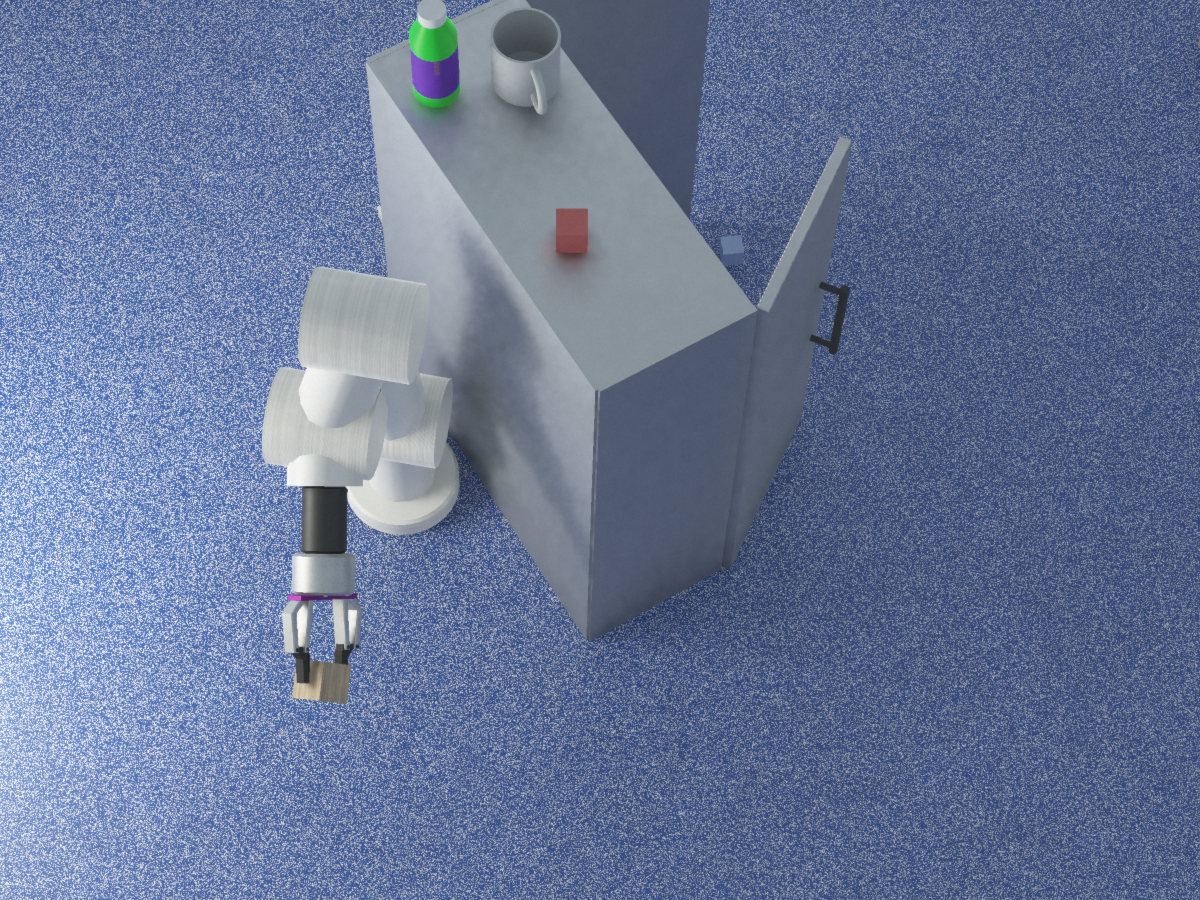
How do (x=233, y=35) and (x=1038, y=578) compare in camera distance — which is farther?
(x=233, y=35)

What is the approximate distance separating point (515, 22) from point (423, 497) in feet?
2.262

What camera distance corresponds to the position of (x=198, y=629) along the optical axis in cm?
303.1

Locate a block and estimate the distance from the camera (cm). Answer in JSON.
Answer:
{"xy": [571, 230], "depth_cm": 255.1}

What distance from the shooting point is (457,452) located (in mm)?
3158

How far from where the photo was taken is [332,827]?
2.912 meters

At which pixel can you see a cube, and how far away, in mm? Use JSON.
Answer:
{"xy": [325, 683], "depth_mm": 2743}

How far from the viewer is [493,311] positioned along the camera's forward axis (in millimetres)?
2704

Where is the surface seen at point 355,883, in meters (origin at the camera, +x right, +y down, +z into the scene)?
(-0.286, 0.506, 2.879)

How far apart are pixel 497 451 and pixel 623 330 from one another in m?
0.494

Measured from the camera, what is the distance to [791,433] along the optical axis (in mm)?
3151

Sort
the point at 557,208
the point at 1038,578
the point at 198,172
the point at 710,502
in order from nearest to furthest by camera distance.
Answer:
the point at 557,208
the point at 710,502
the point at 1038,578
the point at 198,172

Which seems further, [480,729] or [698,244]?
[480,729]

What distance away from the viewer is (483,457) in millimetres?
3067

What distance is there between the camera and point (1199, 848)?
2.921 meters

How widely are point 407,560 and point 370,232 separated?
495mm

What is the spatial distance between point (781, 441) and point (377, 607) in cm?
54.4

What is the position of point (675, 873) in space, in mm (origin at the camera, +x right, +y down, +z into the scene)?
(89, 497, 2893)

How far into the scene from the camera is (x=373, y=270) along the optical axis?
10.788ft
